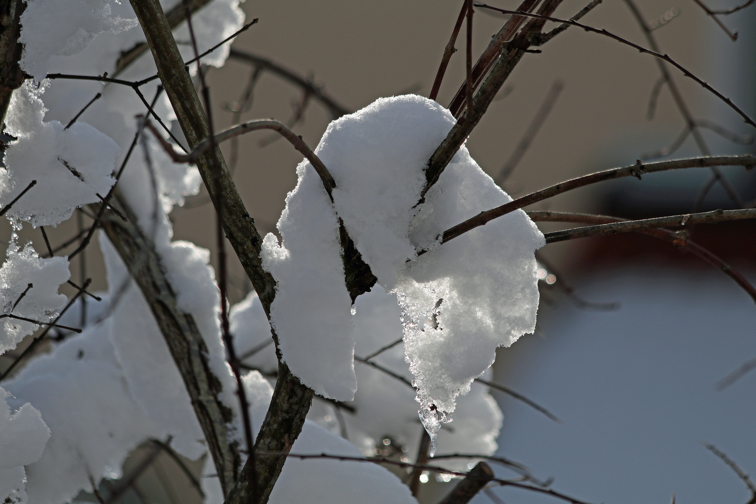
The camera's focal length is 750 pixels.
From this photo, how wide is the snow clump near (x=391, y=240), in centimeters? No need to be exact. Approximately 17 cm
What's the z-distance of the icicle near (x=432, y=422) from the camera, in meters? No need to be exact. Approximately 0.52 m
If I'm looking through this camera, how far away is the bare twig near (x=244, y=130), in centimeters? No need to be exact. Approximately 40 cm
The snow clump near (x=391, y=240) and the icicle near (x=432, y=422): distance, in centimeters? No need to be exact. Approximately 14 cm
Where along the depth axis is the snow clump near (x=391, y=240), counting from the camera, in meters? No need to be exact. Approximately 0.46 m
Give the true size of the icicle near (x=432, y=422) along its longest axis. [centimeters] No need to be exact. Approximately 4 cm
